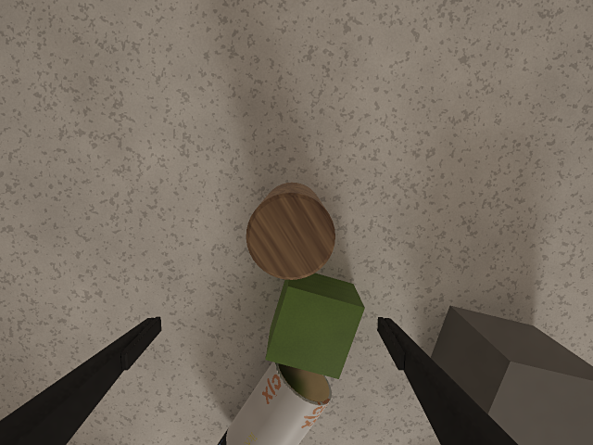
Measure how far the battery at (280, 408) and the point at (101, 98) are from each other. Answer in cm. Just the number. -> 16.5
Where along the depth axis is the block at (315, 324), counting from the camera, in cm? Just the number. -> 13.9
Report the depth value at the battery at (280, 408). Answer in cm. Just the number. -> 14.2
